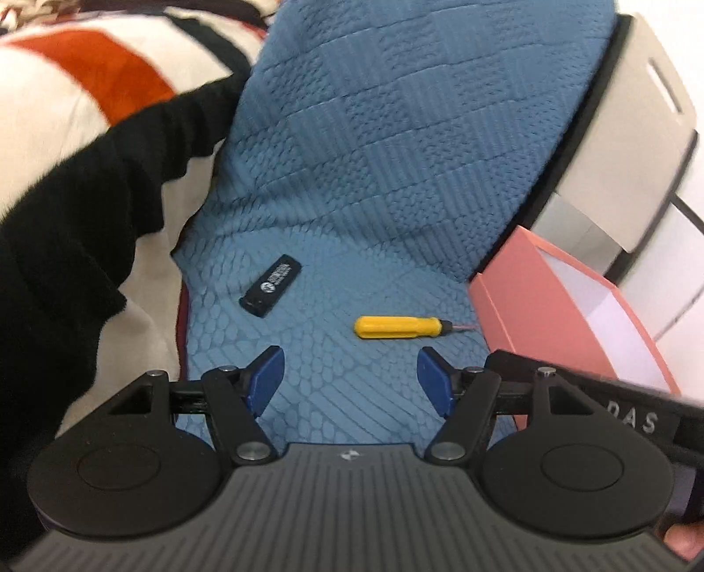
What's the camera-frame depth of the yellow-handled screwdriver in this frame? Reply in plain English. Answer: The yellow-handled screwdriver sits 30.9 centimetres from the camera.
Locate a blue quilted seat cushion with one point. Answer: (x=374, y=185)
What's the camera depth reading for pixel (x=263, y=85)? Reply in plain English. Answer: The distance from the camera to pixel (x=263, y=85) is 28.6 centimetres.
